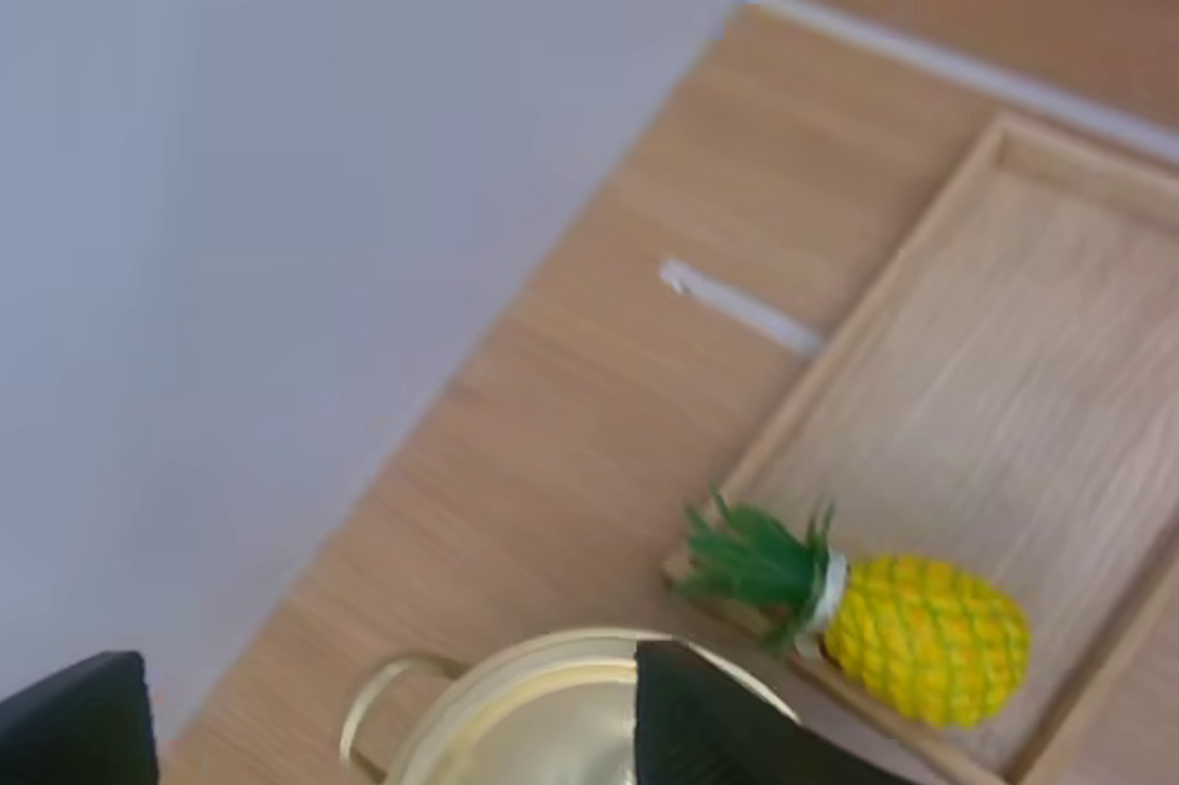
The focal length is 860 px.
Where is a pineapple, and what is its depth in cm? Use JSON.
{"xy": [932, 641], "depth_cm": 29.0}
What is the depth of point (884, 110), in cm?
42.1
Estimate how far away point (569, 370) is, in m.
0.42
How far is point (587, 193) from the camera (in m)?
0.44
